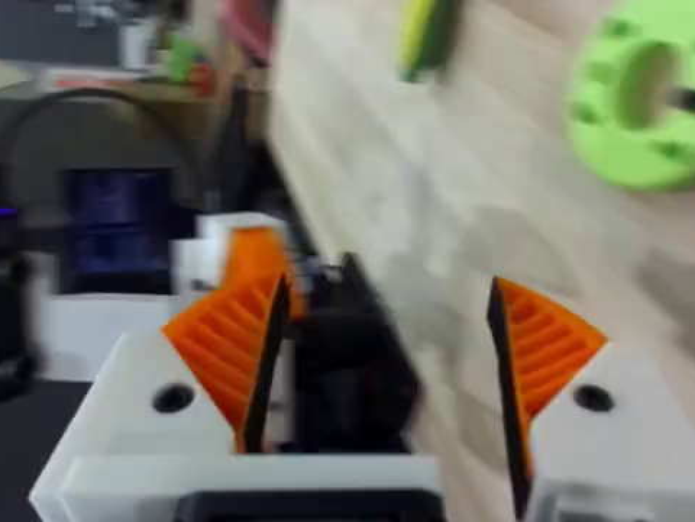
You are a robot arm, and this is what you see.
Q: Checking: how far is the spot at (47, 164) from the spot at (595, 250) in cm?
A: Close to 351.5 cm.
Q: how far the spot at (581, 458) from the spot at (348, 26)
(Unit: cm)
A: Close to 55.0 cm.
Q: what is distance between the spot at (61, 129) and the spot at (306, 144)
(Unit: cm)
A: Looks like 301.0 cm.
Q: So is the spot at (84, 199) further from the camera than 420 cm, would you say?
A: no
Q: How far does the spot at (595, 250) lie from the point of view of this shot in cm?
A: Roughly 27.7 cm from the viewpoint.
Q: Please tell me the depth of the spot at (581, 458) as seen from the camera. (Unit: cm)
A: Roughly 13.5 cm.
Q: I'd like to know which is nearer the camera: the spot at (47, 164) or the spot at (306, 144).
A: I'd say the spot at (306, 144).
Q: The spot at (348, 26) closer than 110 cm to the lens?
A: yes
